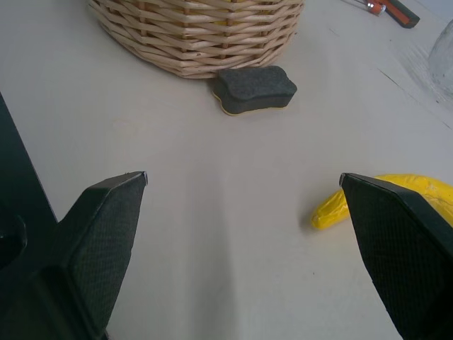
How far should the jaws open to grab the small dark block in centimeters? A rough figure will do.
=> Approx. 4 cm.
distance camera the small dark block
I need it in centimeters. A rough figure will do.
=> Approx. 22 cm.
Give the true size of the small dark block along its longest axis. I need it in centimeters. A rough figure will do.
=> Approx. 7 cm.
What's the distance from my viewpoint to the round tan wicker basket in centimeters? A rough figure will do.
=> Approx. 20 cm.
